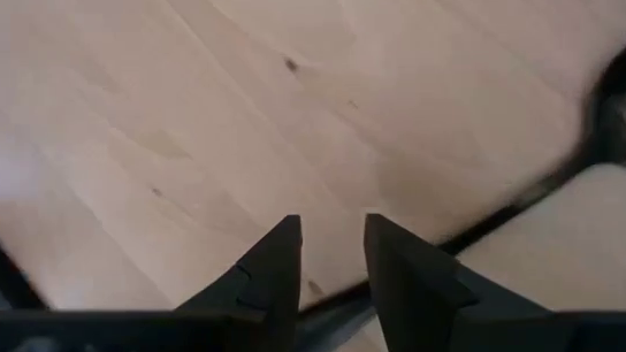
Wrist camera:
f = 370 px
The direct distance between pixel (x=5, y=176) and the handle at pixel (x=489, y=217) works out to 0.200m.
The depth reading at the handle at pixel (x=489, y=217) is 0.115m.
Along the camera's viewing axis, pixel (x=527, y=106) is 0.111m out.
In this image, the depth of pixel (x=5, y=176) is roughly 0.165m.
